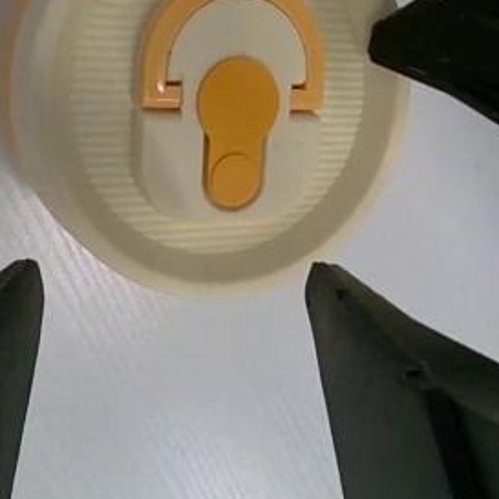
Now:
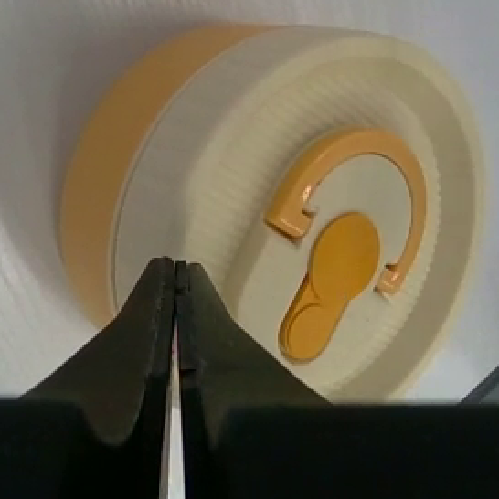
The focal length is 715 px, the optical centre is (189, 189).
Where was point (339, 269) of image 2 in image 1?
moved
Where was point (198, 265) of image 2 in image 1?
moved
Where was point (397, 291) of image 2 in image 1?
moved
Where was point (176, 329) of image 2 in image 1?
on the gripper
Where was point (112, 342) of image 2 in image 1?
on the gripper
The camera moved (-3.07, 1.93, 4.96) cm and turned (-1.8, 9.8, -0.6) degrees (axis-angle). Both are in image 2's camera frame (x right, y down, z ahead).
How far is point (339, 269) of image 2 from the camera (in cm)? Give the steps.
Match in image 1: it moved, so can't triangulate
Estimated depth: about 17.2 cm
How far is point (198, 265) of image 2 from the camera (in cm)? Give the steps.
Match in image 1: it moved, so can't triangulate
Estimated depth: about 14.3 cm
